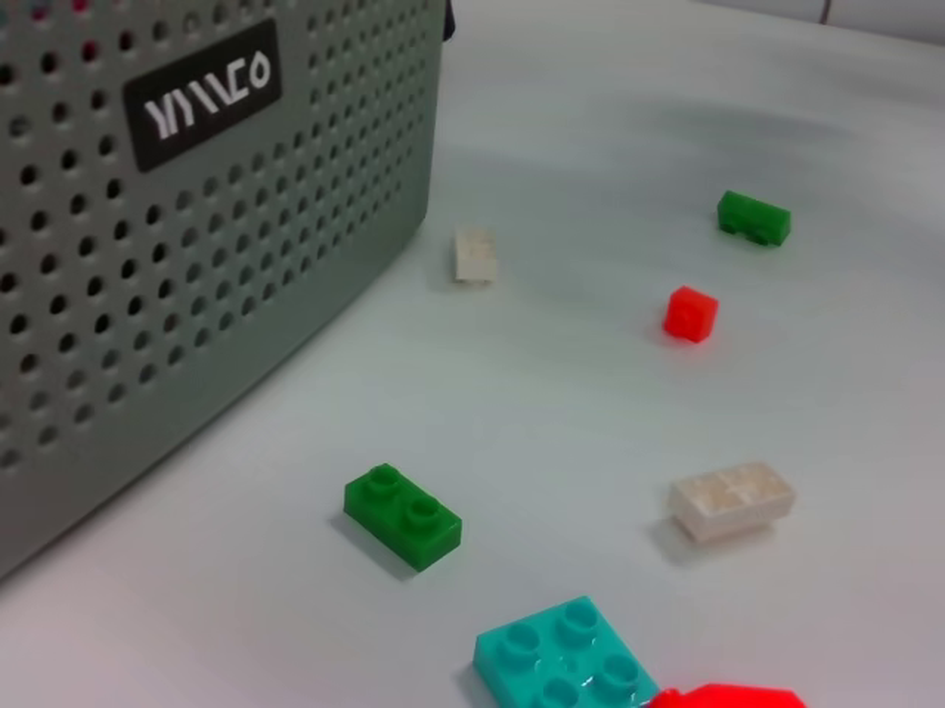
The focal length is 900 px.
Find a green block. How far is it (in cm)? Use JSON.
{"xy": [386, 502], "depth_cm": 24.8}
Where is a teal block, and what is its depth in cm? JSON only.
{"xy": [558, 657], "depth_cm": 21.0}
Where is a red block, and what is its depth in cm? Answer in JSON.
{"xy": [690, 316], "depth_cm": 34.1}
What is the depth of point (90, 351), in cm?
21.4
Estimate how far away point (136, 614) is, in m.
0.22
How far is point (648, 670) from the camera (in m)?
0.22
